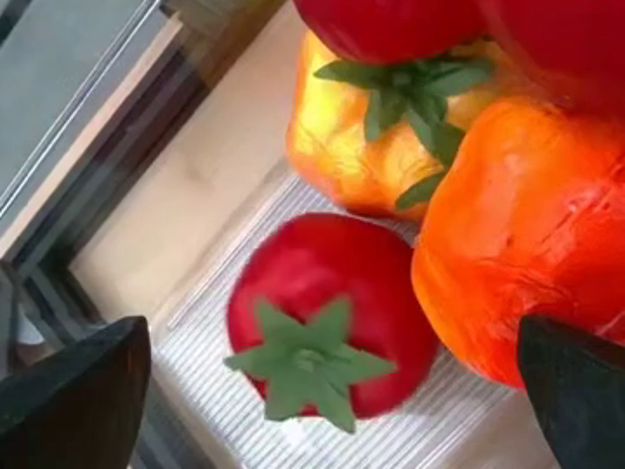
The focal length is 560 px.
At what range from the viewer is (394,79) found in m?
0.152

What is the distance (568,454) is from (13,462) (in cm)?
8.3

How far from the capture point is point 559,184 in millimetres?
105

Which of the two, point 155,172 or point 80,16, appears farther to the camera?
point 80,16

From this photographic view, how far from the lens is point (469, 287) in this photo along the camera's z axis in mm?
118

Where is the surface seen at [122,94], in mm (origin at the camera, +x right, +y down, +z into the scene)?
(-88, -65, 257)

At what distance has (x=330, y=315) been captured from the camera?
161 mm

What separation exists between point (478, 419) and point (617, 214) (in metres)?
0.124

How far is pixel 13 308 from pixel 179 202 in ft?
0.324

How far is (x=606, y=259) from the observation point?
10.2 centimetres

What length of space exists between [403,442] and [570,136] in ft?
0.465

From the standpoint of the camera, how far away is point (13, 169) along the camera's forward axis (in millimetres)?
1437

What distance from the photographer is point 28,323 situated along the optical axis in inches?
10.44

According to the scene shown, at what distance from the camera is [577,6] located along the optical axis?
79 millimetres

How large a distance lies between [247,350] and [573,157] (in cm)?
10.4

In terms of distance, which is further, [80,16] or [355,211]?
[80,16]

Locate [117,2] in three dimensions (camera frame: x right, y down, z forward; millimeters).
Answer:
(-489, -578, 1386)

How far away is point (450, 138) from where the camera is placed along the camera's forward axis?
150mm

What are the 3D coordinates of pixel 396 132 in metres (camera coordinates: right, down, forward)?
(0.023, -0.028, 0.157)

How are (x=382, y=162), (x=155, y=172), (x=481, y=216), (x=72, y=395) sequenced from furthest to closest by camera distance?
1. (x=155, y=172)
2. (x=382, y=162)
3. (x=481, y=216)
4. (x=72, y=395)

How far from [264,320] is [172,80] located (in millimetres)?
139

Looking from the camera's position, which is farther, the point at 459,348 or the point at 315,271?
the point at 315,271

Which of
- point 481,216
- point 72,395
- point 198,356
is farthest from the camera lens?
point 198,356
